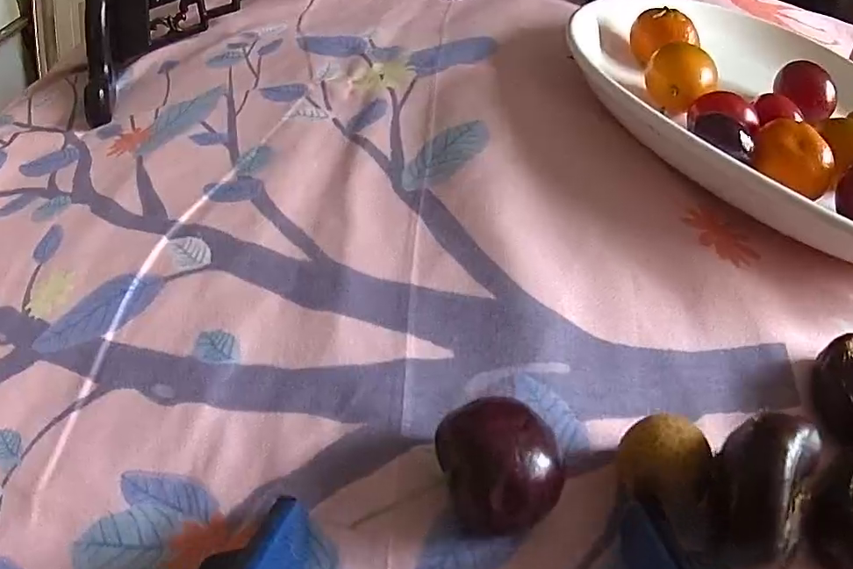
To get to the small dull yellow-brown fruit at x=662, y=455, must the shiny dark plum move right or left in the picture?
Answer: right
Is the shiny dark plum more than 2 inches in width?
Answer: no
